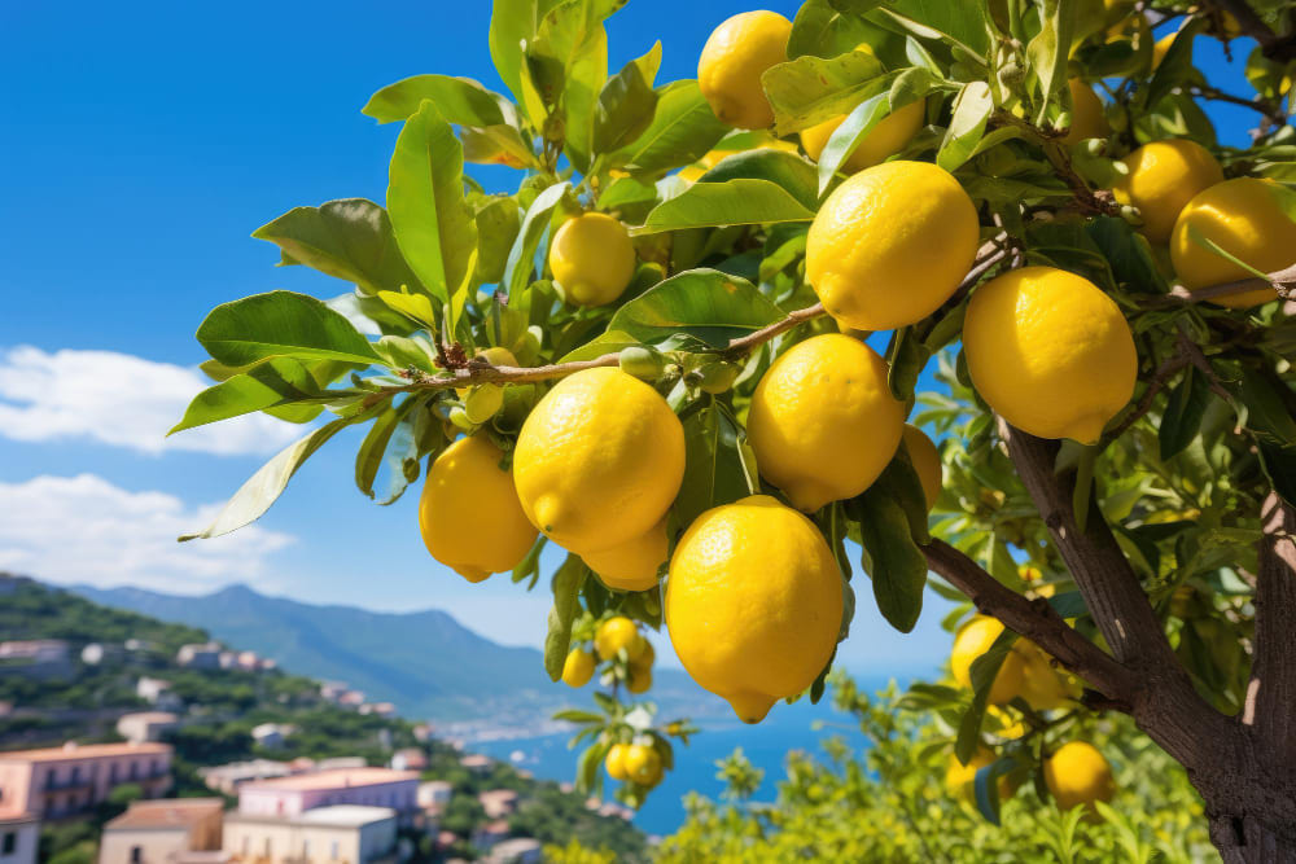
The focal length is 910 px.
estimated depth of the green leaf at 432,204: 0.437 m
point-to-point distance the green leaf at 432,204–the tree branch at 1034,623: 0.418 m
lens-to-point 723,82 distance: 0.527 m
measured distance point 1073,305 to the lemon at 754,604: 0.177 m
